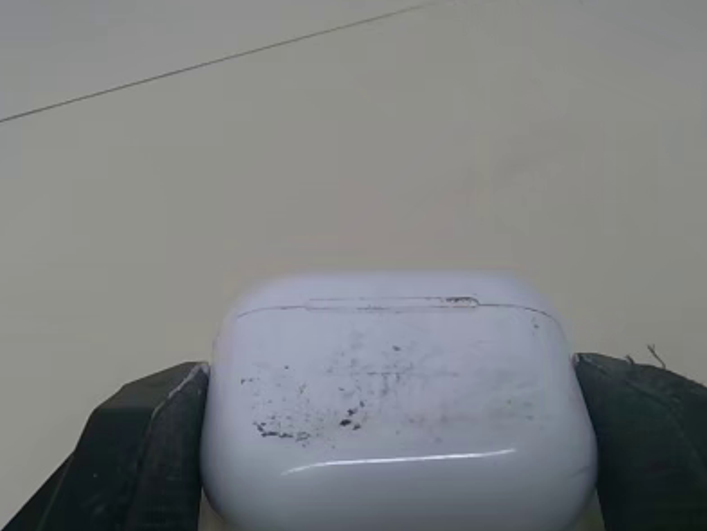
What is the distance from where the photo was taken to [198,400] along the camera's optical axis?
0.094 m

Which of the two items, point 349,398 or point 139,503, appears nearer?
point 139,503

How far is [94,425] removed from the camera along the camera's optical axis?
75mm

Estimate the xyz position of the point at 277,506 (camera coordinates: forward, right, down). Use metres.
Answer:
(0.081, -0.009, 0.028)

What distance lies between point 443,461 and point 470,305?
24mm

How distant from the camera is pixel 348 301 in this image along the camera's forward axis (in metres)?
0.099

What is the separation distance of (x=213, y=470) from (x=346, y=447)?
0.057 ft

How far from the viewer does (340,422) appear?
8.5 centimetres

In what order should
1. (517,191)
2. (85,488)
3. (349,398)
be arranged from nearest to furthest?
(85,488) < (349,398) < (517,191)

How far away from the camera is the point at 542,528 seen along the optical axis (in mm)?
83

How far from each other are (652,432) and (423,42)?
16.9 centimetres

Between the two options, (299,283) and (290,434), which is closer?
(290,434)

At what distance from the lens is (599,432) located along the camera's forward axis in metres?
0.090

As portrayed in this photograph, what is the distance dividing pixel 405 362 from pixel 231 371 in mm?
23

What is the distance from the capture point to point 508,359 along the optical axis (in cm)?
9.1

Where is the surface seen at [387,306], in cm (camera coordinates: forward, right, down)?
(9.7, 0.5, 0.6)

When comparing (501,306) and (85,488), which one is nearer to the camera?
(85,488)

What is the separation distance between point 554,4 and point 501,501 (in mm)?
208

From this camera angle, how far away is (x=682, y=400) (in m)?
0.077

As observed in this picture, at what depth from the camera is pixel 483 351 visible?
0.092 m

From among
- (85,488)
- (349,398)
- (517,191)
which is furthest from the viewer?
(517,191)

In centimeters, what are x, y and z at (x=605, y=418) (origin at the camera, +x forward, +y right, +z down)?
(8.9, 3.2, 2.0)

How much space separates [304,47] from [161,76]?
44 millimetres
